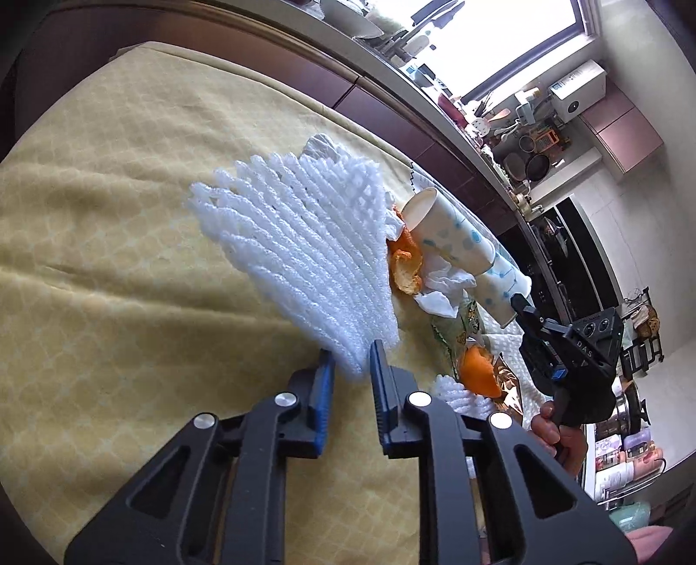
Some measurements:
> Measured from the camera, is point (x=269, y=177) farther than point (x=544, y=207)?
No.
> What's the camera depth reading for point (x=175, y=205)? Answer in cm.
10.2 centimeters.
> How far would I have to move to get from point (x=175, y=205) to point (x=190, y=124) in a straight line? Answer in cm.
7.0 centimeters.
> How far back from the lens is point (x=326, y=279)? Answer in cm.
11.1 centimeters.
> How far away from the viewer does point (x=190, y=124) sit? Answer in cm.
12.5 centimeters.
